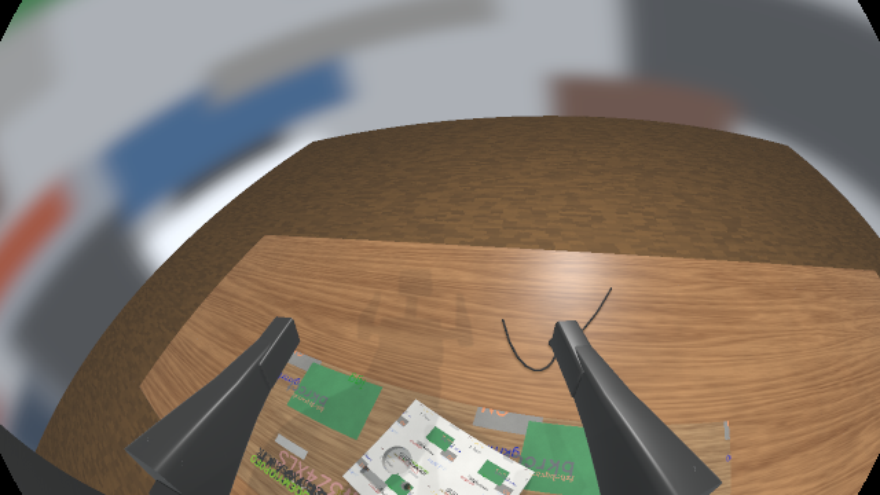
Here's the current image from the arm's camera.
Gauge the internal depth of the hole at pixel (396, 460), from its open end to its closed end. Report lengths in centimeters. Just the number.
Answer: 1
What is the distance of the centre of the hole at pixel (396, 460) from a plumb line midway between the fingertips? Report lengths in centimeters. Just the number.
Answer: 9
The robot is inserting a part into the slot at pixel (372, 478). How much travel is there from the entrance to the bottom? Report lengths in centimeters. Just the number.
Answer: 1
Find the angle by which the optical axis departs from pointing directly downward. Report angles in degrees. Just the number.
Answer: 53
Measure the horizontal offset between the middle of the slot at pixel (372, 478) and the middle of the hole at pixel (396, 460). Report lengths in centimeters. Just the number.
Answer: 3
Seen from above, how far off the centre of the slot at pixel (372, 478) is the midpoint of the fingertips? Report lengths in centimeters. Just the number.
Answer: 12
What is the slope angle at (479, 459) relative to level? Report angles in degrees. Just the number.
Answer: 0
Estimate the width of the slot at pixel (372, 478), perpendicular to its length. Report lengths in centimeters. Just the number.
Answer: 1
